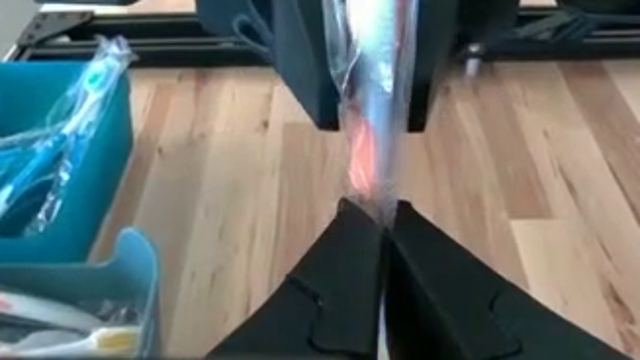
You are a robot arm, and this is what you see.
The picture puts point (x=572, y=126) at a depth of 52.4 centimeters.
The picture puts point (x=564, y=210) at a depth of 45.5 centimeters.
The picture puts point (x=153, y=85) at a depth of 58.3 centimeters.
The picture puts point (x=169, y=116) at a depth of 54.7 centimeters.
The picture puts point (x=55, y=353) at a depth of 34.5 centimeters.
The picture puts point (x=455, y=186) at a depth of 47.5 centimeters.
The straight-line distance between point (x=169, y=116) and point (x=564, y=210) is 32.8 centimeters.
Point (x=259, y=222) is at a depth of 45.5 centimeters.
